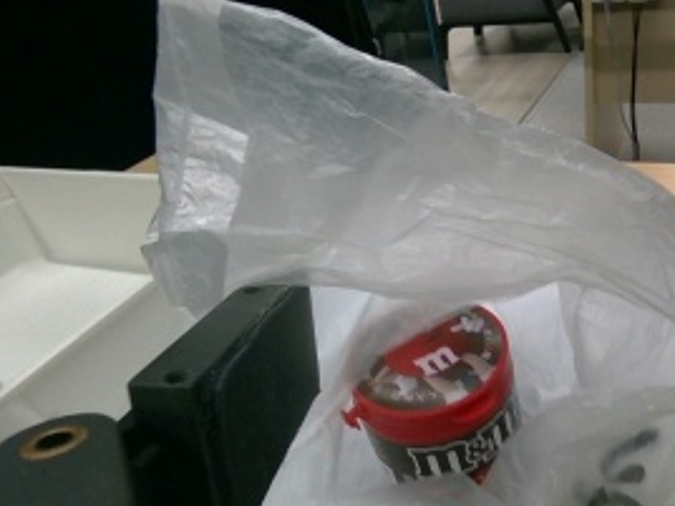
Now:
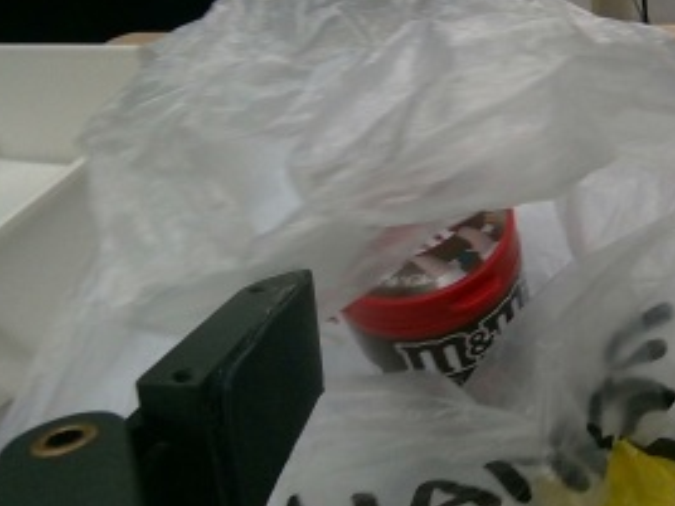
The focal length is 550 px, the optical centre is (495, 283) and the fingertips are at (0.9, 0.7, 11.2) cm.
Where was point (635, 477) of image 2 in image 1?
out of view
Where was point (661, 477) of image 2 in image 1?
out of view
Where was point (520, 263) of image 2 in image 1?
[512, 385]
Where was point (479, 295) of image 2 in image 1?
[479, 410]
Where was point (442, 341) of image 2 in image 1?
[446, 447]
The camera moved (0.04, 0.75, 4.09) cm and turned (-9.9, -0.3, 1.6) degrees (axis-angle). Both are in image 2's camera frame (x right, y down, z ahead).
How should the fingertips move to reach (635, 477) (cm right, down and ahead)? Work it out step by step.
Same point in image 1: out of view, so can't triangulate
Estimated depth ≈ 13.6 cm
Right of the camera = (x − centre x) × depth / focal length = (635 − 495) × 13.6 / 550 = 3.5 cm
Down from the camera = (y − centre y) × depth / focal length = (477 − 283) × 13.6 / 550 = 4.8 cm
From the fingertips = (right, down, depth) − fingertips = (3.5, 4.8, 13.6) − (0.9, 0.7, 11.2) = (2.6, 4.1, 2.4) cm
Would closing now pinch that exact spot? no
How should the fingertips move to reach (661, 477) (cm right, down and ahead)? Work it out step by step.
Same point in image 1: out of view, so can't triangulate
Estimated depth ≈ 13.6 cm
Right of the camera = (x − centre x) × depth / focal length = (661 − 495) × 13.6 / 550 = 4.1 cm
Down from the camera = (y − centre y) × depth / focal length = (477 − 283) × 13.6 / 550 = 4.8 cm
From the fingertips = (right, down, depth) − fingertips = (4.1, 4.8, 13.6) − (0.9, 0.7, 11.2) = (3.2, 4.1, 2.4) cm
Would closing now pinch that exact spot? no
